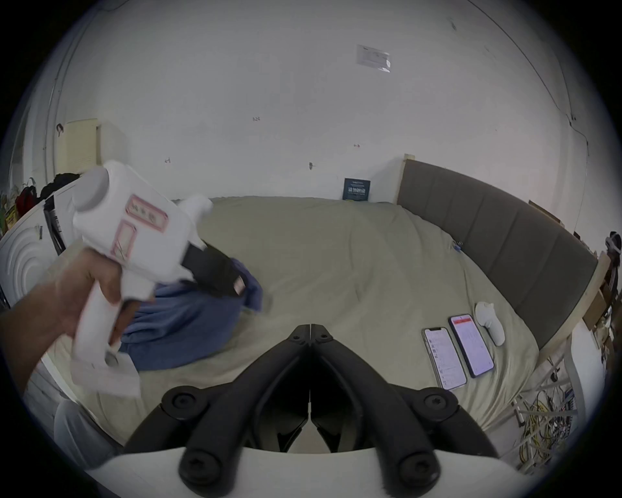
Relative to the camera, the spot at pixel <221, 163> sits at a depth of 972 millimetres.
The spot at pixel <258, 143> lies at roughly 941 millimetres from the camera.
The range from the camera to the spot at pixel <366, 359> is 269 millimetres.
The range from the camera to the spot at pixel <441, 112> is 834 millimetres.
